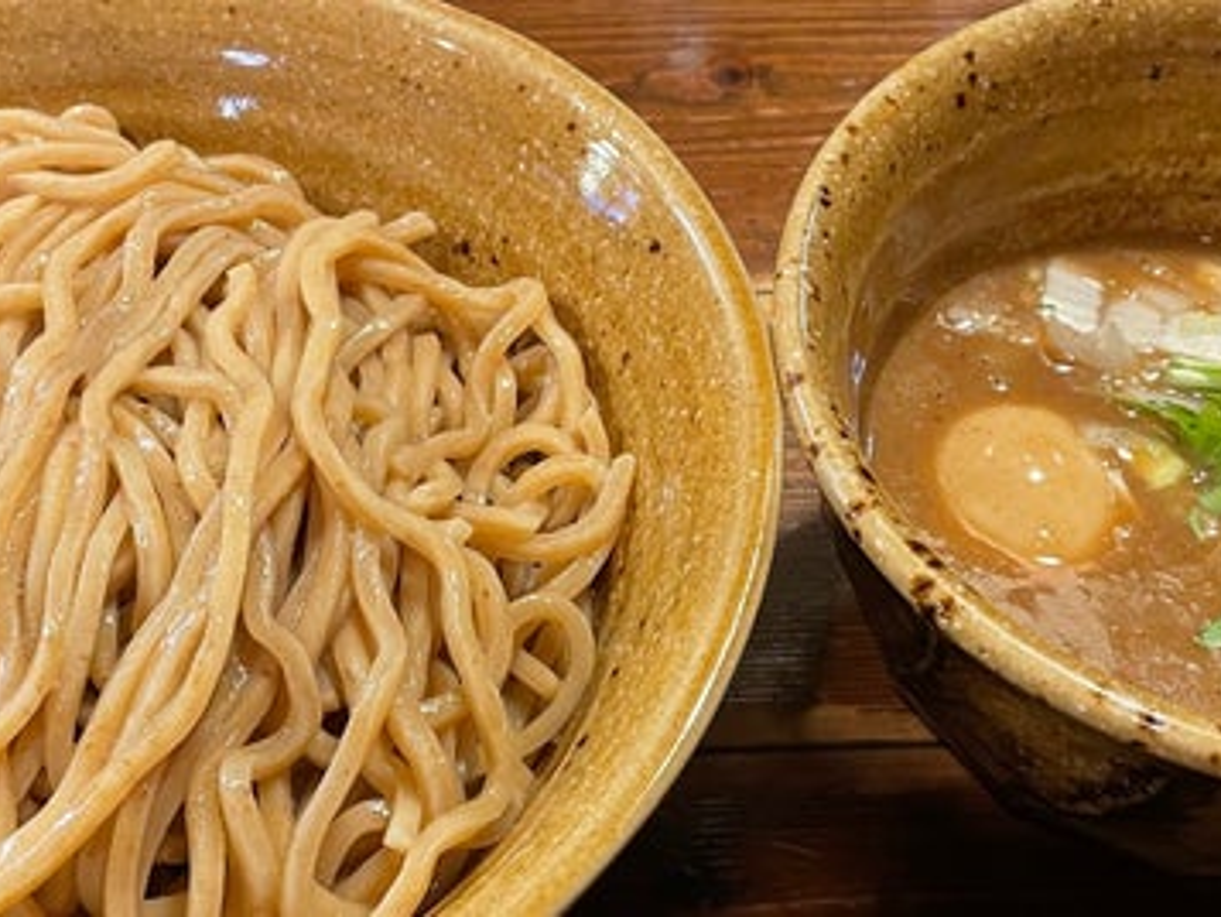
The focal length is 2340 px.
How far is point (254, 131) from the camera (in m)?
0.454
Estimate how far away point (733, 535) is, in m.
0.360
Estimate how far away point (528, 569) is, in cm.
40.0
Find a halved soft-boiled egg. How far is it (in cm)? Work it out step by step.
Position in the image: (1031, 484)
Edges: (942, 436), (1113, 532)
Size in pixels = sqrt((1113 - 942)**2 + (532 - 436)**2) = 196 px
Physical size ~ 3.2 cm
Distance from the camera = focal length * physical size / size in pixels = 2340 * 3.2 / 196 = 38.2 cm
